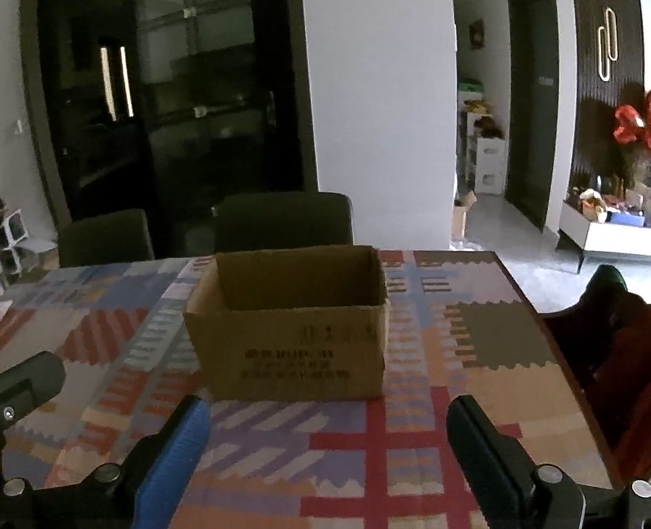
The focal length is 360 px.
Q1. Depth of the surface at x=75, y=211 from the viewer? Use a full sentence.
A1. In camera coordinates, the surface at x=75, y=211 has a depth of 179.1 centimeters.

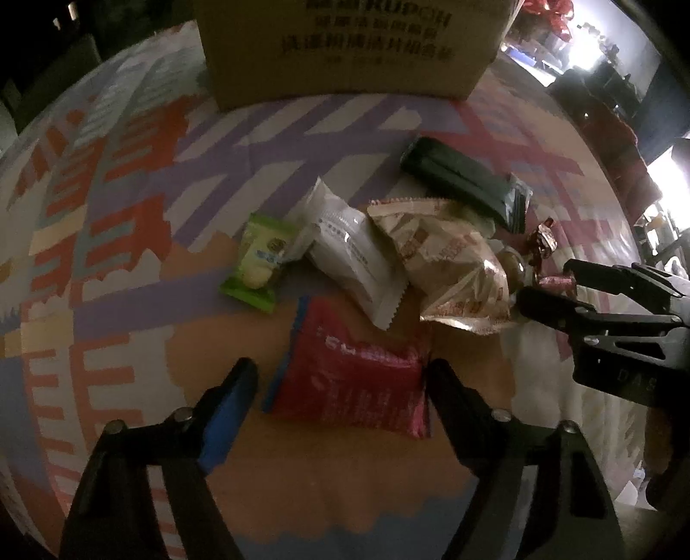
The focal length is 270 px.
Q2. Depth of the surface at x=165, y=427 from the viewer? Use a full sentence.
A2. In camera coordinates, the surface at x=165, y=427 has a depth of 6.0 centimeters.

